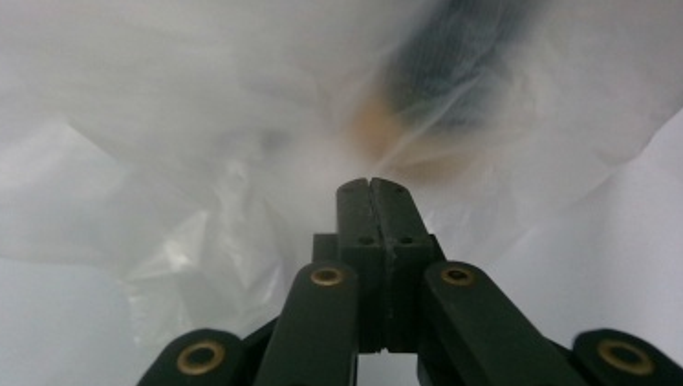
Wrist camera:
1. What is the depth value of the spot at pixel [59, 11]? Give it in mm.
201mm
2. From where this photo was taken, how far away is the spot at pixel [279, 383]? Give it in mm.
50mm
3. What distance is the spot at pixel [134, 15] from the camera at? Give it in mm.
205mm
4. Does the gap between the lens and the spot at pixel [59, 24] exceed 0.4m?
nope
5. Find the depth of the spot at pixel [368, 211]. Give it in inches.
3.8in
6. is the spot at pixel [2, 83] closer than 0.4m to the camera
yep
